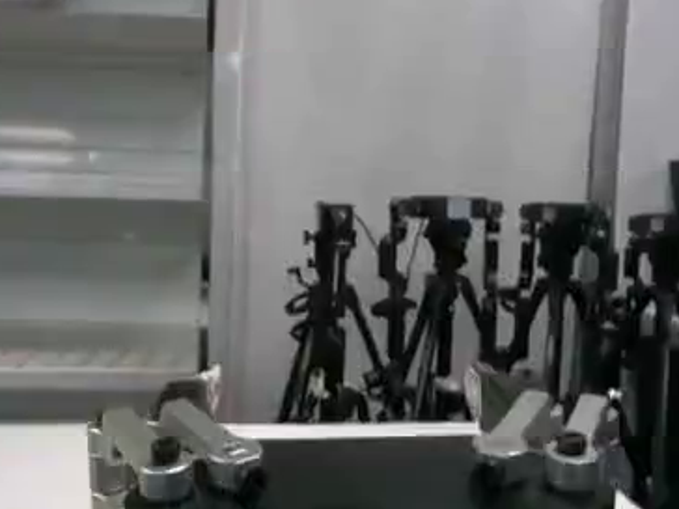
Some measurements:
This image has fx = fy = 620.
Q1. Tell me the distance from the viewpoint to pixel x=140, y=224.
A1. The distance between the lens and pixel x=140, y=224 is 152.3 centimetres.

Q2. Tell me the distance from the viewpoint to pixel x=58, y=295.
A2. The distance between the lens and pixel x=58, y=295 is 151.4 centimetres.

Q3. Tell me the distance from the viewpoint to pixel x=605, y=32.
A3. The distance between the lens and pixel x=605, y=32 is 185.1 centimetres.

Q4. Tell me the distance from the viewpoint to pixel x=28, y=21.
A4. The distance between the lens and pixel x=28, y=21 is 123.6 centimetres.

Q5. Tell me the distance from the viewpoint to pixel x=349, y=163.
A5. The distance between the lens and pixel x=349, y=163 is 177.2 centimetres.

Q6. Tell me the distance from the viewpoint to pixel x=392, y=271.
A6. The distance between the lens and pixel x=392, y=271 is 133.1 centimetres.

